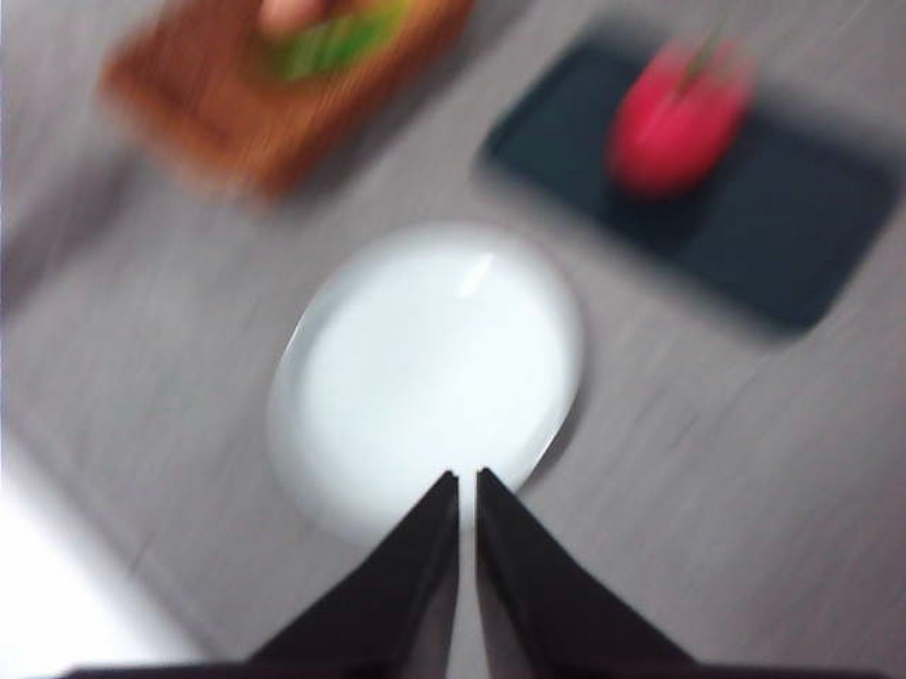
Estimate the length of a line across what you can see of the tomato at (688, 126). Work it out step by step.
Real size ~ 7.3 cm
Edge pixels: (631, 85), (723, 152)
Apparent size = sqrt((723 - 631)**2 + (152 - 85)**2) = 114 px
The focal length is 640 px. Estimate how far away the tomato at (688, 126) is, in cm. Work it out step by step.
Depth = focal length * real size / apparent size = 640 * 7.3 / 114 = 41.0 cm
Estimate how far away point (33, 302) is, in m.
0.489
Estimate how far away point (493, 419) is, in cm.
39.3
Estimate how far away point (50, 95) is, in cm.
60.7
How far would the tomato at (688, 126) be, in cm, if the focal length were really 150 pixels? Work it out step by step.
Depth = focal length * real size / apparent size = 150 * 7.3 / 114 = 9.6 cm
